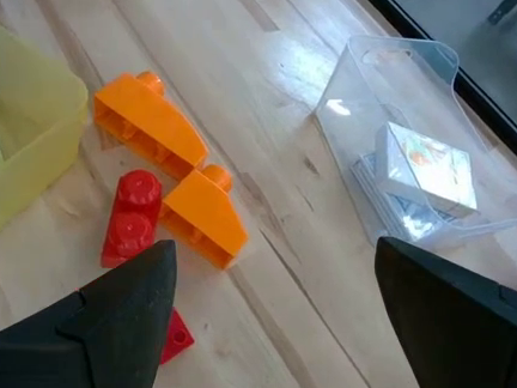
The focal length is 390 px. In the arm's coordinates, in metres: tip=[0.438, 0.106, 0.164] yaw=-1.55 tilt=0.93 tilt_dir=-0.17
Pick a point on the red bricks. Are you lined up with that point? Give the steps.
Red bricks: at (137, 214)
Going straight down, the gripper lands at: (201, 357)
Offset right in the picture ≈ -0.051 m
Offset up in the picture ≈ 0.079 m
Picture right, in the arm's axes = (cos(yaw), sin(yaw)) = (cos(-1.55), sin(-1.55)) = (0.021, -1.000)
Picture up, in the arm's axes = (-sin(yaw), cos(yaw)) = (1.000, 0.021)
Move = offset right × picture right + offset up × picture up = -0.051 × (0.021, -1.000) + 0.079 × (1.000, 0.021) = (0.078, 0.053) m
New position = tip + move = (0.438, 0.106) + (0.078, 0.053) = (0.516, 0.159) m
Length of the move = √(0.078² + 0.053²) = 0.094 m
Lined up (within 0.02 m)? 0.094 ≥ 0.02, so no
